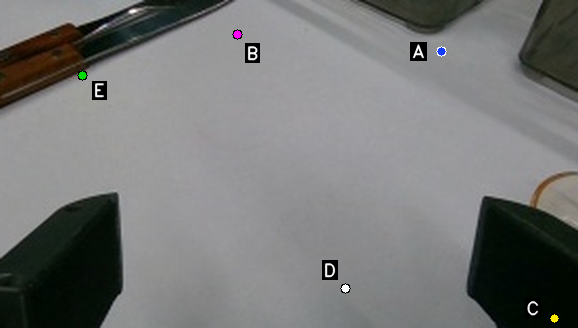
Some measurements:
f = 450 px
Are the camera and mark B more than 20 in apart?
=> nope
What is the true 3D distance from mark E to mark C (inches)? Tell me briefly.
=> Approximately 8.1 in.
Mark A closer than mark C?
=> nope
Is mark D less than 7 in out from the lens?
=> yep
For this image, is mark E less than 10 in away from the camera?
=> yep
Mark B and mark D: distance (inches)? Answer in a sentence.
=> I get 5.7 in.
